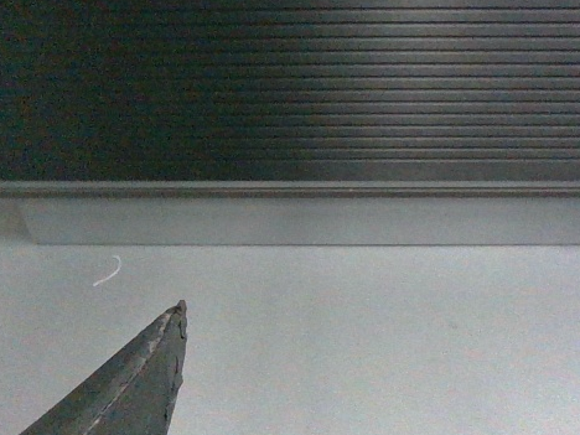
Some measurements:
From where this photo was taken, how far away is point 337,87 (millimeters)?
862

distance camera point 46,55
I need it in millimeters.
886

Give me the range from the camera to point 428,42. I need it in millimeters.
803

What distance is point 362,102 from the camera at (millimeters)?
871

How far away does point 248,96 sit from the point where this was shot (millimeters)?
888

